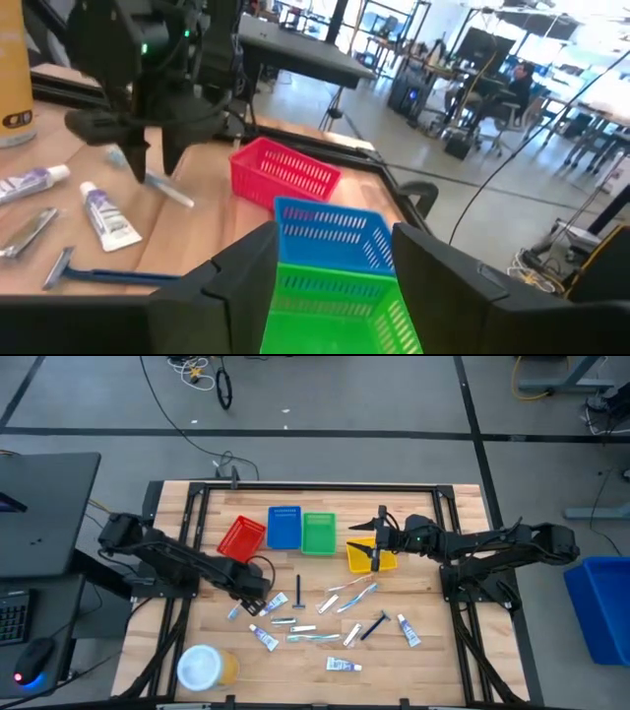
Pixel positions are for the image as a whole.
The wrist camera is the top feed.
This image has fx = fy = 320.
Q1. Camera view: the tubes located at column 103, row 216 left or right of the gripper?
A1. left

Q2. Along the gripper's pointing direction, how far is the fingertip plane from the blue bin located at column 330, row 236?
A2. Around 29.0cm to go.

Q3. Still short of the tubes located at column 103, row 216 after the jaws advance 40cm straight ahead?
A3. No

